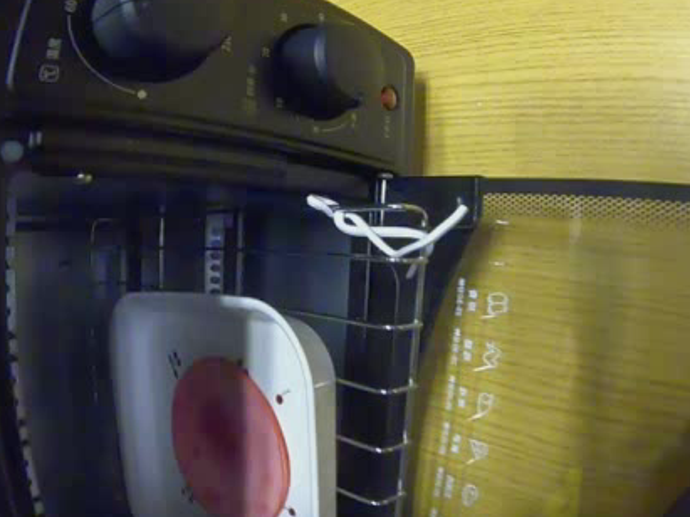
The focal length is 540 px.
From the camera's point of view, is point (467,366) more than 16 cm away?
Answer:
yes
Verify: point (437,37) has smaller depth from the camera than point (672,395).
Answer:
no
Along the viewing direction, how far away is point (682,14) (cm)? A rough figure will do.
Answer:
The camera is 17 cm from point (682,14).
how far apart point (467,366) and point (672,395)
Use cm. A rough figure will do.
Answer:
Estimated: 8 cm.
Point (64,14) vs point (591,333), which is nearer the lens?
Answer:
Point (64,14), it seems.
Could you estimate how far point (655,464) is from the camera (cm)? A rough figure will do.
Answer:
Roughly 16 cm.
